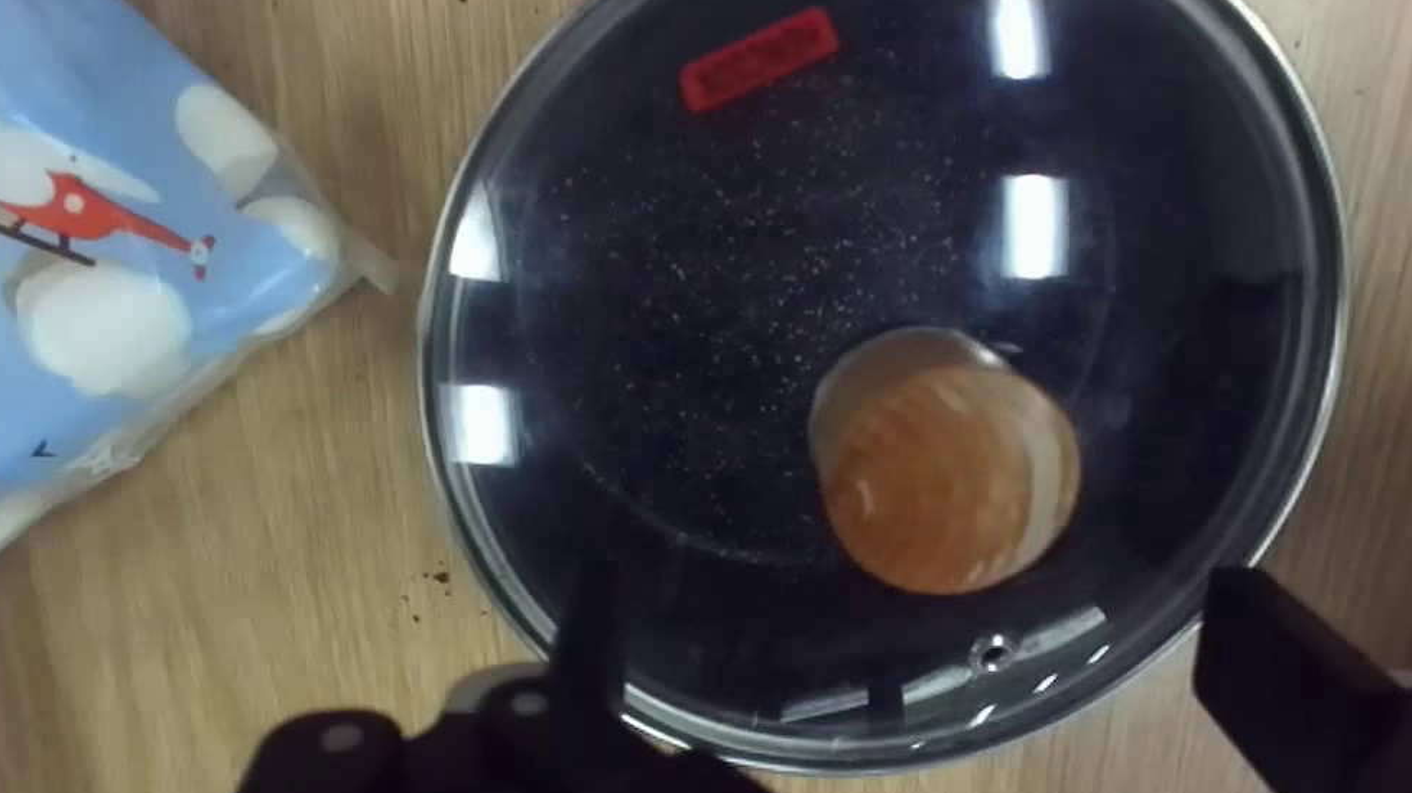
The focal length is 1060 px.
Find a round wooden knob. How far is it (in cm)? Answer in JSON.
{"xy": [948, 477], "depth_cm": 14.0}
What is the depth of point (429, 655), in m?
0.30
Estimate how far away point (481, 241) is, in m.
0.18
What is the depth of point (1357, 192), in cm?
27.3
